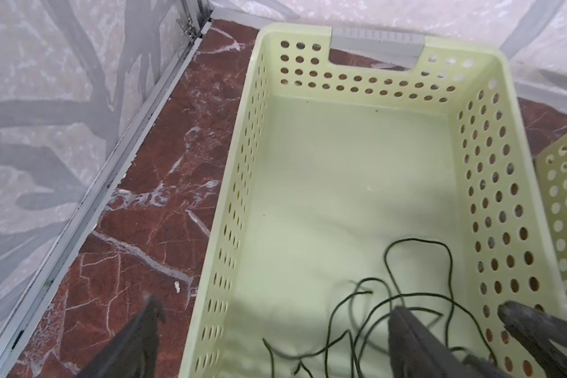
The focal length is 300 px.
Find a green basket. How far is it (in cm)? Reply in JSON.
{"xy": [369, 157], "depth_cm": 30.6}
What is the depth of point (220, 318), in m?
0.223
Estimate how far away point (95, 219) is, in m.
0.288
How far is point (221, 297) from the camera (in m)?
0.218
